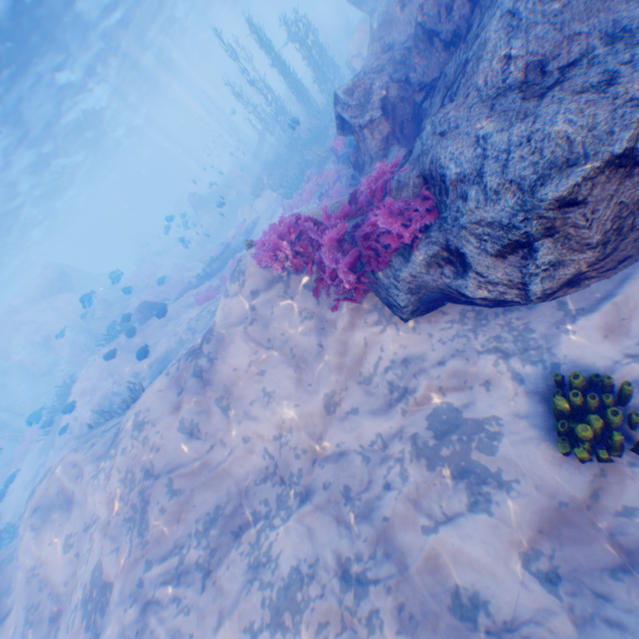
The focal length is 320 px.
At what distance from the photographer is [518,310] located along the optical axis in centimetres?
529

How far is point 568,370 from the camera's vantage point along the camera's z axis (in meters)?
4.48

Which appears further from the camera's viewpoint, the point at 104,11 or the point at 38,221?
the point at 38,221

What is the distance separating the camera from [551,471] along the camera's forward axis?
395 centimetres

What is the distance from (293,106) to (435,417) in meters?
36.7

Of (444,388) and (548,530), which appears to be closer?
(548,530)

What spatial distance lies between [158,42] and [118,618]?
38.2 meters

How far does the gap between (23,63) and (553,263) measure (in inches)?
879

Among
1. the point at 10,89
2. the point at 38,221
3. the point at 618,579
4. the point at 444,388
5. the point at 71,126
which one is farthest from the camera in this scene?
the point at 38,221

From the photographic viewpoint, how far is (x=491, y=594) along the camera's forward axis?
354 cm

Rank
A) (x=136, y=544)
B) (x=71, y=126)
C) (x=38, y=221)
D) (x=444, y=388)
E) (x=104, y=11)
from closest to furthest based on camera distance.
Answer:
1. (x=444, y=388)
2. (x=136, y=544)
3. (x=104, y=11)
4. (x=71, y=126)
5. (x=38, y=221)

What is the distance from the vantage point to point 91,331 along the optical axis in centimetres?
2594

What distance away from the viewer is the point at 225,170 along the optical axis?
180ft

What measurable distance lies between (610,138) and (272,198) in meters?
22.1

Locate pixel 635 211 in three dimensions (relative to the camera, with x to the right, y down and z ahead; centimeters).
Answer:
(353, -121, 357)

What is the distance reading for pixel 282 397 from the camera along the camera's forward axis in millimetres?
6285

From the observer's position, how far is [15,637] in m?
7.88

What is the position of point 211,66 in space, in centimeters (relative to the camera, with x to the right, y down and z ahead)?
(-2174, -5080, 6412)

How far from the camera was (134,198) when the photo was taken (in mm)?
68250

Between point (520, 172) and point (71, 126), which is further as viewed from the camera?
point (71, 126)

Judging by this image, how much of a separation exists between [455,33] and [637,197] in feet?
17.9

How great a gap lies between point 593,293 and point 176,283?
29257mm

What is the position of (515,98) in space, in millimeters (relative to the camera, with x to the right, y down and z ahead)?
(2672, -3012, 4352)
